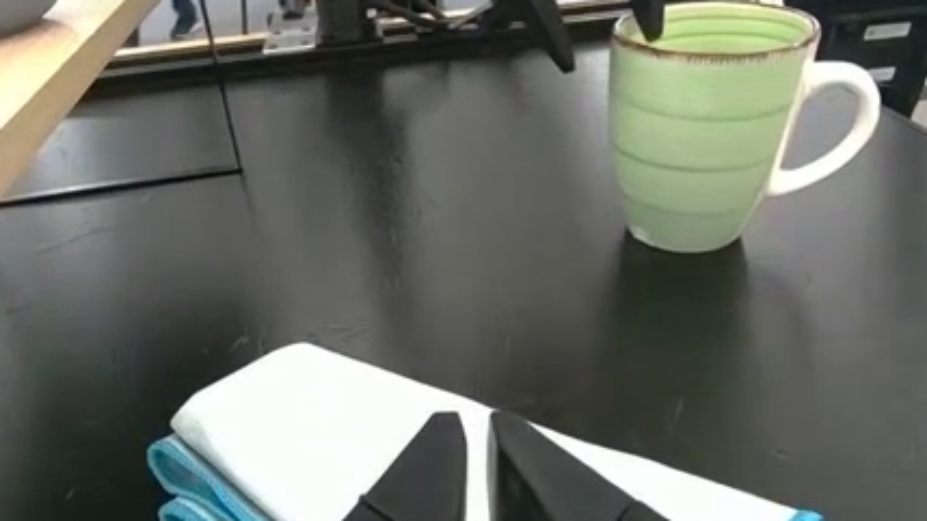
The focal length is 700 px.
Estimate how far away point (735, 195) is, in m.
0.331
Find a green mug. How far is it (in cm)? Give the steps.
Location: (711, 85)
Opposite edges: (610, 127), (874, 127)
Span in pixels = 874 - 610 = 264 px
True span: about 12.0 cm
Depth = focal length * true span / span in pixels = 700 * 12.0 / 264 = 31.8 cm
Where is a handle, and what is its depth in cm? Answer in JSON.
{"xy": [830, 74], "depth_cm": 30.9}
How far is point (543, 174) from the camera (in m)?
0.445
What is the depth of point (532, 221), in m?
0.398
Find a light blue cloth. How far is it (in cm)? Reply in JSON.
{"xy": [212, 517], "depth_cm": 23.1}
